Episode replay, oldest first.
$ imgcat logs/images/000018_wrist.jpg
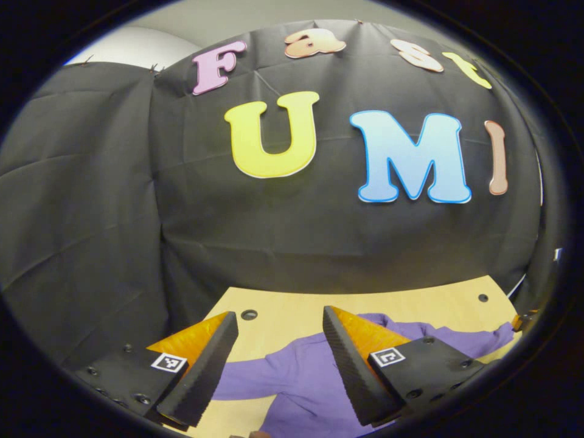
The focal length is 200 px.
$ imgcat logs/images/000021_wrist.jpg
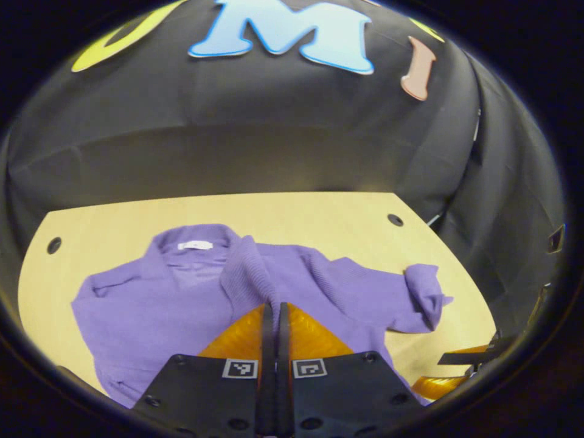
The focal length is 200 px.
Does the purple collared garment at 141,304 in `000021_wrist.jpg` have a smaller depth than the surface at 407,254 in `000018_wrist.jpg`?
yes
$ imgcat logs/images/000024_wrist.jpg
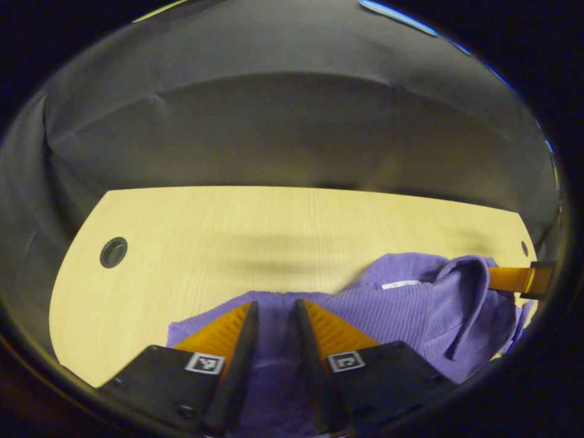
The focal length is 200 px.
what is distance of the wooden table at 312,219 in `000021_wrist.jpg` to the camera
42.6 cm
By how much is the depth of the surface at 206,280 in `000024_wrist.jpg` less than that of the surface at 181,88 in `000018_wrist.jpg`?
50.7 cm
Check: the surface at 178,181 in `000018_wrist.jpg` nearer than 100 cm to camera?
yes
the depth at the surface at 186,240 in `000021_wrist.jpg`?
29.3 cm
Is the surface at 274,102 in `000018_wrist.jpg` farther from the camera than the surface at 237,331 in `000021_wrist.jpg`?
yes
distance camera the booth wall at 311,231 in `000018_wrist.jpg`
65.2 cm
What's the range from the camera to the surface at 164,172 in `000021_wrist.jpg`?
34.7 cm
